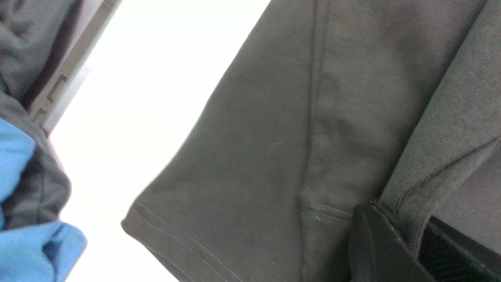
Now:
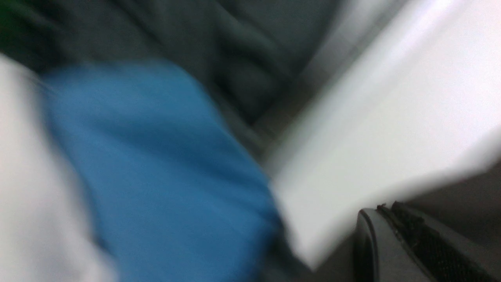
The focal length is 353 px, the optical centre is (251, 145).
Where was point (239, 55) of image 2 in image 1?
out of view
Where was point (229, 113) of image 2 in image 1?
out of view
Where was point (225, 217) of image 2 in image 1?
out of view
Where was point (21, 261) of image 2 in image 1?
out of view
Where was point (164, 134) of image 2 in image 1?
out of view
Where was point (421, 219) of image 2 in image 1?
on the gripper
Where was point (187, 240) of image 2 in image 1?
out of view
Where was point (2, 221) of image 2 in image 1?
out of view
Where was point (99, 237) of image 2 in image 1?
out of view
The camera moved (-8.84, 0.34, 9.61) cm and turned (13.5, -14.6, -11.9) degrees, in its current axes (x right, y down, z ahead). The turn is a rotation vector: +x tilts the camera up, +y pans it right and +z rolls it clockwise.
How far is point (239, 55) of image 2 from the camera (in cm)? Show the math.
In image 1: out of view, so can't triangulate
Estimated depth ≈ 18.3 cm
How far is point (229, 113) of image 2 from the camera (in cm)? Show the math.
In image 1: out of view, so can't triangulate
Estimated depth ≈ 17.6 cm
